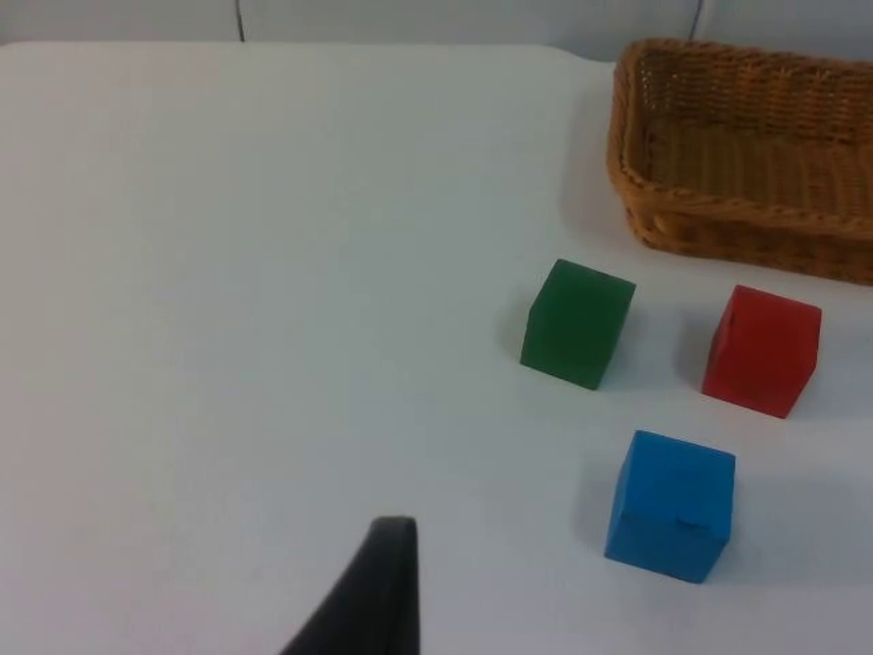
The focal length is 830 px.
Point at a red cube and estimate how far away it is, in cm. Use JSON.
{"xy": [763, 350], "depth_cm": 46.3}
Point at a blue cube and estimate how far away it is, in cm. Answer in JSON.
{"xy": [671, 504], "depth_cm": 39.6}
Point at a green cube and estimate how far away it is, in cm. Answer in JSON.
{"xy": [576, 324], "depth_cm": 46.8}
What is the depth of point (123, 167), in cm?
61.5
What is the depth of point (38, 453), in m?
0.45
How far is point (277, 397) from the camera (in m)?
0.49
